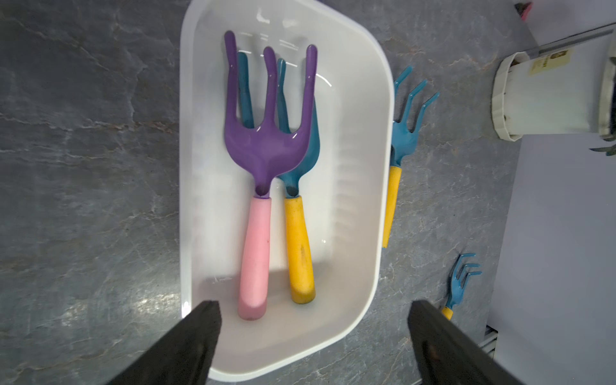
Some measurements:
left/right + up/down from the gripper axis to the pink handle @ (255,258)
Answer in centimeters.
left: 4.6, then down: 4.3
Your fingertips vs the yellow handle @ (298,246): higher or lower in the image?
lower
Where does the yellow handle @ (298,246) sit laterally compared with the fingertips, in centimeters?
left: 1.1
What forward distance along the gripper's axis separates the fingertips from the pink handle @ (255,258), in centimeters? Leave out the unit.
7.6
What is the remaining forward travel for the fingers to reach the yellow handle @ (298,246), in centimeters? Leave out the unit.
9.9
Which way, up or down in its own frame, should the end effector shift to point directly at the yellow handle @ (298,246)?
down
